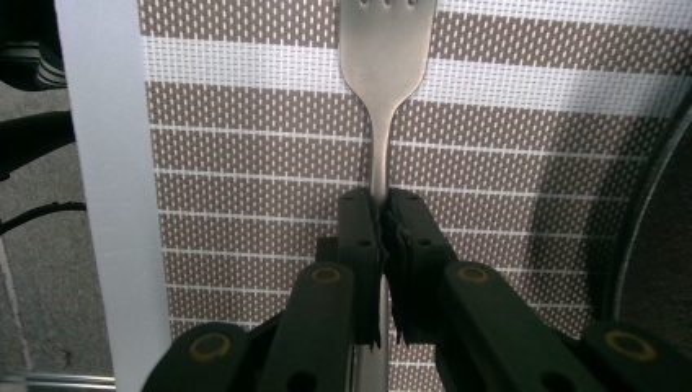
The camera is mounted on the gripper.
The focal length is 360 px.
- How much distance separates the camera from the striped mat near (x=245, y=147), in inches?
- Roughly 4in.
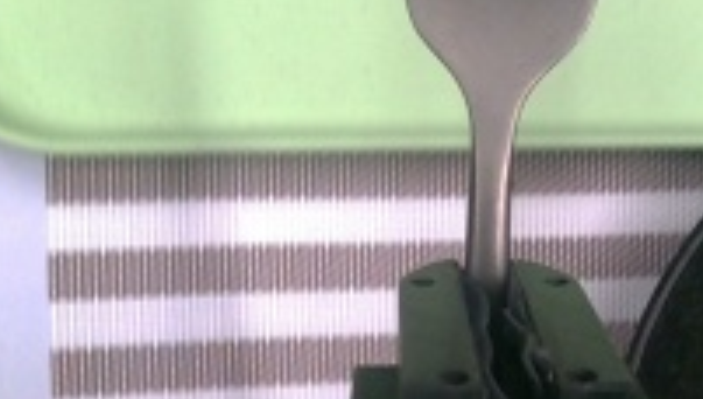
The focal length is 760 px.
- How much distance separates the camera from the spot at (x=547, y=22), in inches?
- Roughly 4in.
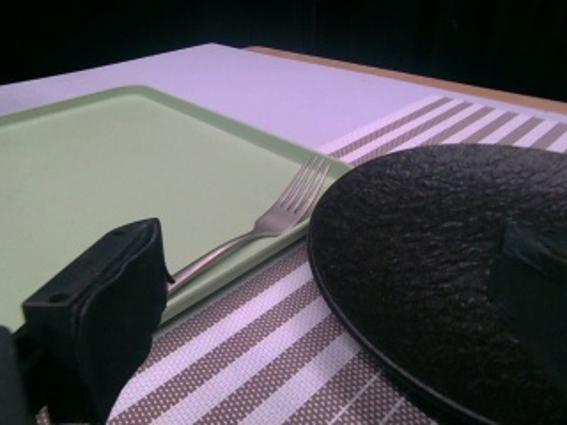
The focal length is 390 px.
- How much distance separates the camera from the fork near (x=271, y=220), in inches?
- Roughly 9in.
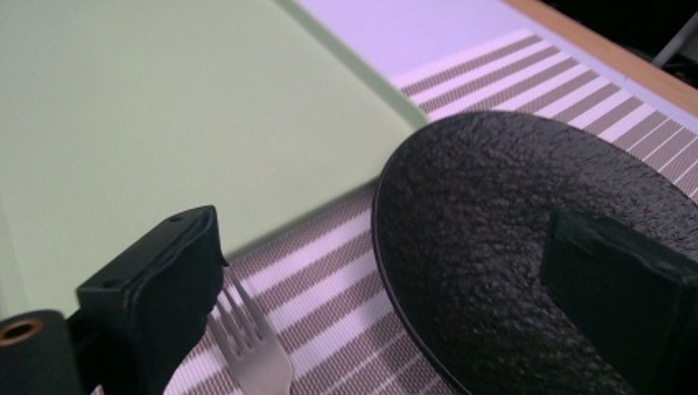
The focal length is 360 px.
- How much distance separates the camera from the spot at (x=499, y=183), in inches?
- Roughly 9in.
